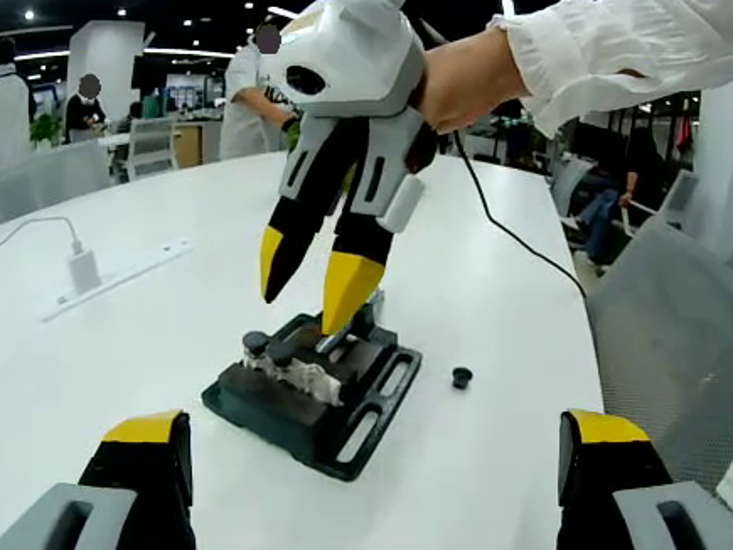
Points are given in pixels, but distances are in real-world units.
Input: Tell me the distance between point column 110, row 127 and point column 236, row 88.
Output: around 3.10 metres
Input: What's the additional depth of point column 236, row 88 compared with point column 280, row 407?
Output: around 1.21 metres
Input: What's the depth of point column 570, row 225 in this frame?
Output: around 2.44 metres
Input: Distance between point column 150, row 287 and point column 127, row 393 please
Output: around 0.20 metres
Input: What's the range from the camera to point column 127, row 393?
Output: around 0.24 metres
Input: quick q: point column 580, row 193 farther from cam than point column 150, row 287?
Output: yep
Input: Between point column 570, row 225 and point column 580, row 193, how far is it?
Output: around 0.31 metres
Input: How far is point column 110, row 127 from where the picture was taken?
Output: around 3.14 metres
